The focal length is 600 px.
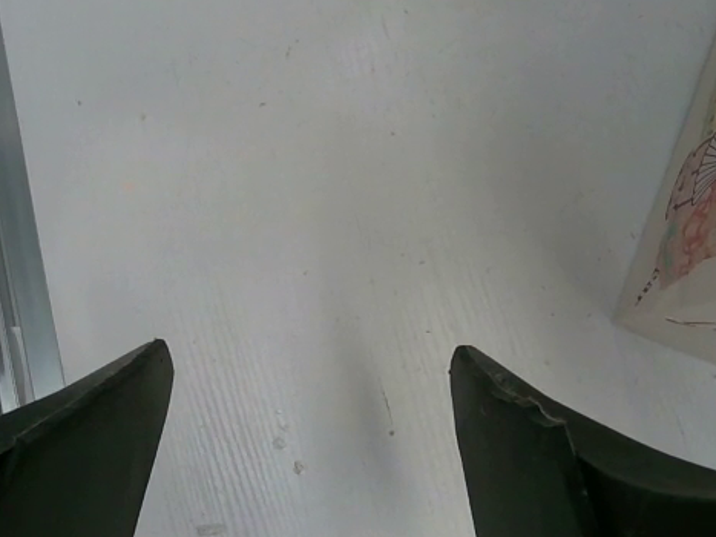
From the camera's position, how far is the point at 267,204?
12.35 inches

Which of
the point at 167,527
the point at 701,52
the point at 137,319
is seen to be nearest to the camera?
the point at 167,527

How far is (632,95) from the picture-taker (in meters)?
0.321

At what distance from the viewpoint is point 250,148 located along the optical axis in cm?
32.0

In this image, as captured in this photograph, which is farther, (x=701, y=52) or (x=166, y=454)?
(x=701, y=52)

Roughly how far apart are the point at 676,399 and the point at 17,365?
0.330 meters

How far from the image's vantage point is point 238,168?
1.044 feet

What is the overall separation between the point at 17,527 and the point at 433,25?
31.7 centimetres

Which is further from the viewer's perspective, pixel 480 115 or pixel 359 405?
pixel 480 115

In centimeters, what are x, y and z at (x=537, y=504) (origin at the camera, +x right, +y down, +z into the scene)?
(2.7, 3.6, 9.1)

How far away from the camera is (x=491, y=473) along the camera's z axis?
0.380 ft

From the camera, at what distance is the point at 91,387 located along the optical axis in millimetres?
108

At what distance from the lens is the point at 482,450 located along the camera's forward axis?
0.401ft

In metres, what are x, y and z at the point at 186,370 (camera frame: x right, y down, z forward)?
(-0.087, 0.051, 0.298)

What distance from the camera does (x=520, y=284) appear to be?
11.92 inches

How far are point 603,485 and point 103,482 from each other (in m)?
0.083

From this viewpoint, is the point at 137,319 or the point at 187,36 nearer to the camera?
the point at 137,319

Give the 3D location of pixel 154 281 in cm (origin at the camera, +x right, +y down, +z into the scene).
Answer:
(-10.6, 0.7, 30.7)

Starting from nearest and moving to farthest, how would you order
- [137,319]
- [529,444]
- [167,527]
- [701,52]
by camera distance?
1. [529,444]
2. [167,527]
3. [137,319]
4. [701,52]

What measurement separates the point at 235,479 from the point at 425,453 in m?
0.093

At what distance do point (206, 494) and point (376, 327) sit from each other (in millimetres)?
117

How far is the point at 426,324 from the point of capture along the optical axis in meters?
0.300

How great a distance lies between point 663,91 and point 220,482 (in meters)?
0.302
